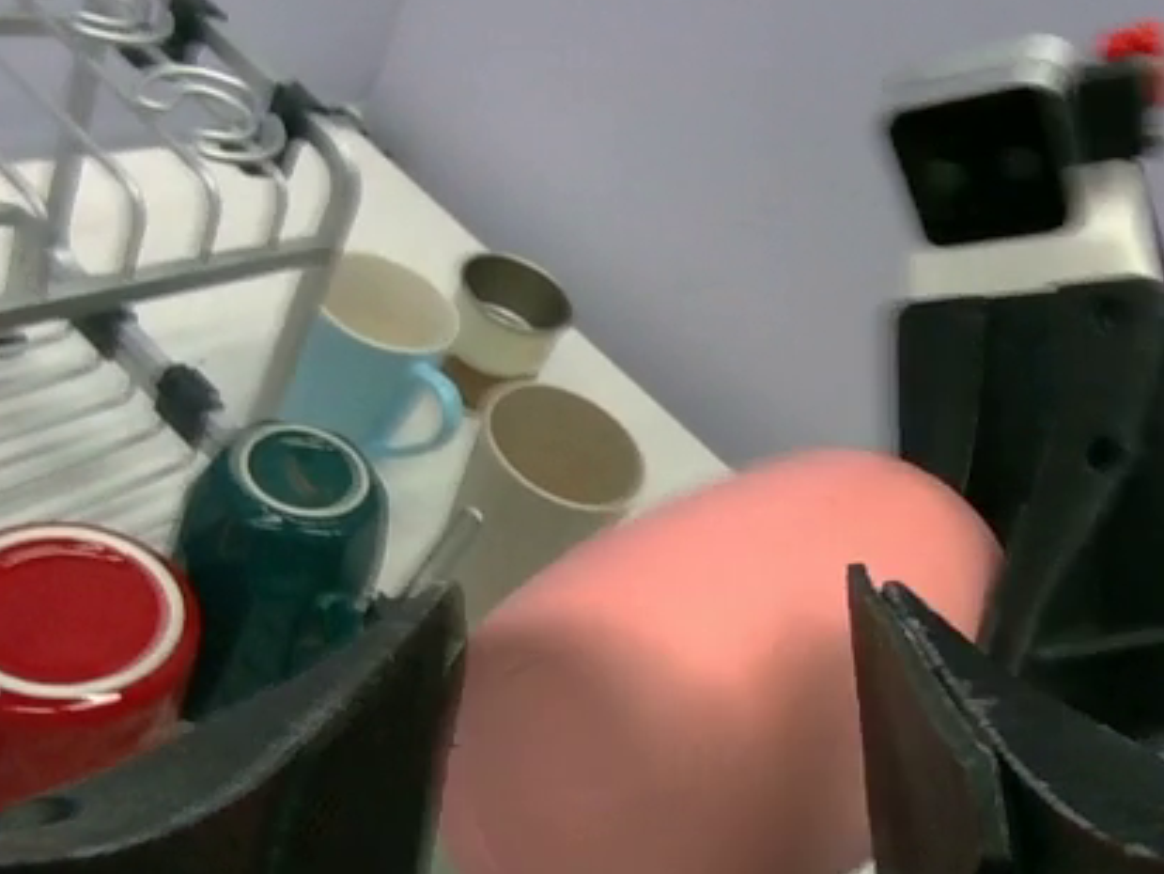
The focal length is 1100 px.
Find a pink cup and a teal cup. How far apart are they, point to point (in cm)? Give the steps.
Pink cup: at (703, 694), depth ~ 14.9 cm
Teal cup: at (286, 542), depth ~ 38.8 cm
Offset in the image plane ~ 15.1 cm
Depth offset = 38.8 - 14.9 = 23.9 cm
Total distance = sqrt(offset in the image plane**2 + depth offset**2) = sqrt(15.1**2 + 23.9**2) = 28.3 cm
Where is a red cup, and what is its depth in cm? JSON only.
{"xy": [43, 655], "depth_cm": 33.7}
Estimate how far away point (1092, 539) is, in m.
0.22
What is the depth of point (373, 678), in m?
0.11
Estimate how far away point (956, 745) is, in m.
0.09
